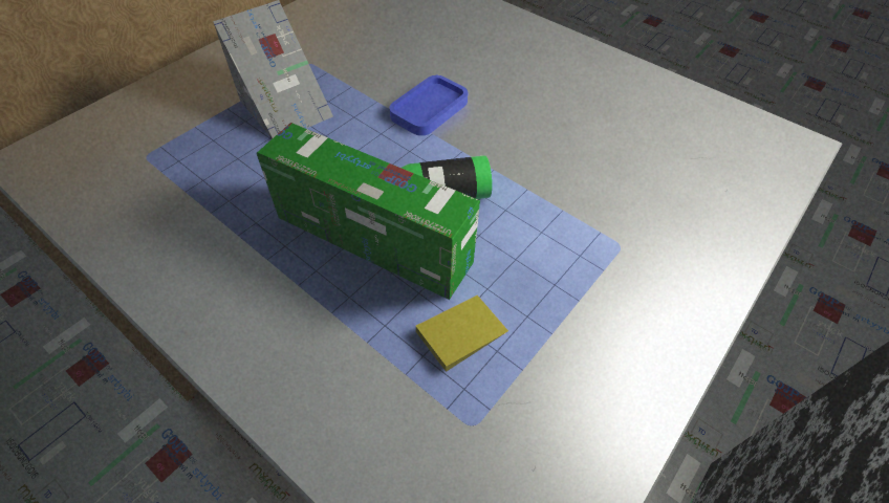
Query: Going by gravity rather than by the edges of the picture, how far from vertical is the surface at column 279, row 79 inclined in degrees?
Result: 41°
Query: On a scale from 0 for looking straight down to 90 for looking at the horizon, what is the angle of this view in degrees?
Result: 37°
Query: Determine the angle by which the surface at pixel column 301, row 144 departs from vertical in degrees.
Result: 90°
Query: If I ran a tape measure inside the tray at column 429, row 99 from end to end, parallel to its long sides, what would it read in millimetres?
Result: 80 mm
